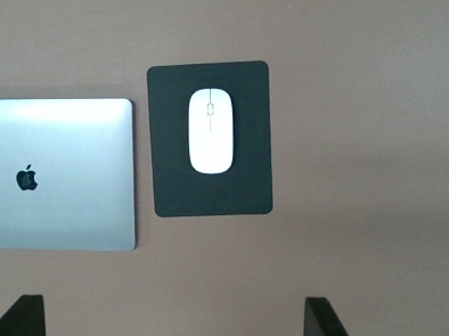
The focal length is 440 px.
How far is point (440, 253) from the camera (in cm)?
60.9
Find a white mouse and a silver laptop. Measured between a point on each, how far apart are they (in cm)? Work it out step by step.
White mouse: at (210, 107), depth ≈ 58.3 cm
Silver laptop: at (22, 173), depth ≈ 61.6 cm
Difference across the image ≈ 27.7 cm
Depth difference = 61.6 − 58.3 = 3.3 cm
Total distance = √(difference across the image² + depth difference²) = √(27.7² + 3.3²) = 27.9 cm
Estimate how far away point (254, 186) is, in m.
0.611
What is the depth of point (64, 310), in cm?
64.4
